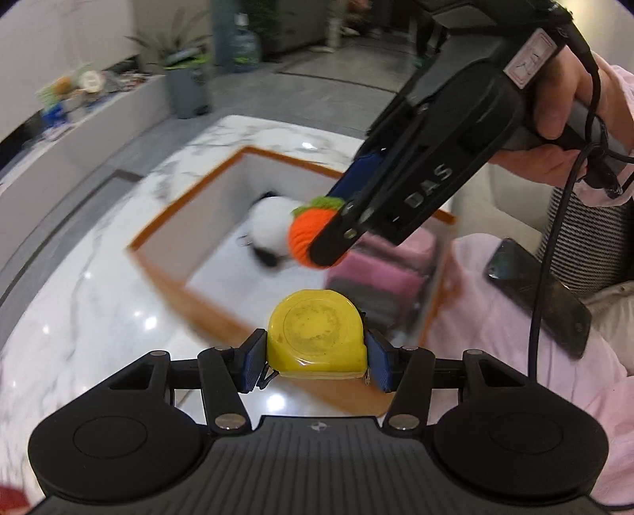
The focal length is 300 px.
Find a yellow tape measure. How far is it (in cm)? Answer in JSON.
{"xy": [316, 336], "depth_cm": 13.4}
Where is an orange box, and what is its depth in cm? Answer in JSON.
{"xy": [190, 222], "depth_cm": 35.0}
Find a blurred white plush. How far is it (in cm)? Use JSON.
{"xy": [270, 220], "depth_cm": 35.4}
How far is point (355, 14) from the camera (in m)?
3.270
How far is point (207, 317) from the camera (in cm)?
24.3
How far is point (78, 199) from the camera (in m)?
1.113
